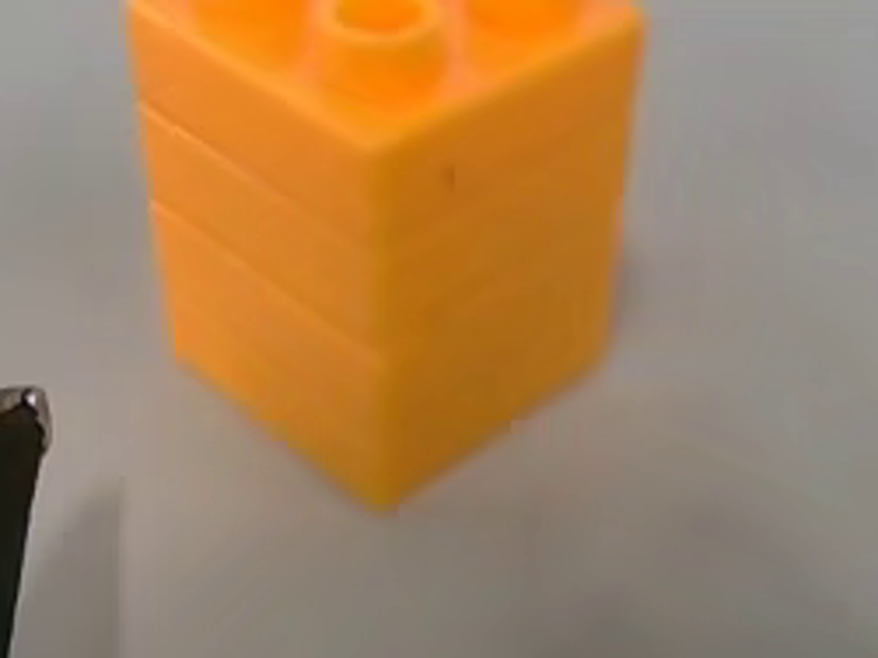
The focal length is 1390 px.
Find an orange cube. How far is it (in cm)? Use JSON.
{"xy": [383, 173], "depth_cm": 10.2}
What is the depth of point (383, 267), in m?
0.107
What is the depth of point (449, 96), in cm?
10.5
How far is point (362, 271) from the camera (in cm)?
10.8
